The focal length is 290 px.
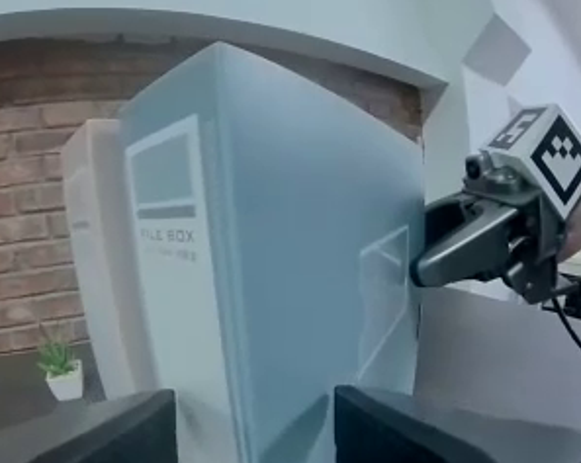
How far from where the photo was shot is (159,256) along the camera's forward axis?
8.8cm

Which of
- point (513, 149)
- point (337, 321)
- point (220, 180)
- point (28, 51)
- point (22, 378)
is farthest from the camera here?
point (28, 51)

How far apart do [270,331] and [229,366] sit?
0.01 m

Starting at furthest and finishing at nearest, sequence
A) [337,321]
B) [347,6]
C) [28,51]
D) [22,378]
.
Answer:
1. [347,6]
2. [28,51]
3. [22,378]
4. [337,321]

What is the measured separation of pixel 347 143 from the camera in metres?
0.11

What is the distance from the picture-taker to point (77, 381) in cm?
36.1

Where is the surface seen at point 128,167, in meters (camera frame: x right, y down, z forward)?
(-0.056, -0.023, 0.093)

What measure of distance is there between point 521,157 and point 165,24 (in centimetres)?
67.1

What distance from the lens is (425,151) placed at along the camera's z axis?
112.6cm

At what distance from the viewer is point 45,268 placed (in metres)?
0.51

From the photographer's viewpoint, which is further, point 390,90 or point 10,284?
point 390,90

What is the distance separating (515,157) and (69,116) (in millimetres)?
743

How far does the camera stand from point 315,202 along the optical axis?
9.7 centimetres

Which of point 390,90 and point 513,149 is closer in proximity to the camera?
point 513,149

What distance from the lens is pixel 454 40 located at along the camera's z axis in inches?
35.92

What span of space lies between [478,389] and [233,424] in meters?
0.46

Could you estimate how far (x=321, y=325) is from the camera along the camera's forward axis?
100mm

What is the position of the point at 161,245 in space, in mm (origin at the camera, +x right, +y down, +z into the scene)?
(-40, 4, 86)

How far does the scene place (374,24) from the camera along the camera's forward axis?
77.2 cm

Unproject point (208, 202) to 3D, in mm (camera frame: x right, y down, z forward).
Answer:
(-20, -7, 69)

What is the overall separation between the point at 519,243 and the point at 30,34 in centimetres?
83.9

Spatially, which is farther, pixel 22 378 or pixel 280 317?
pixel 22 378
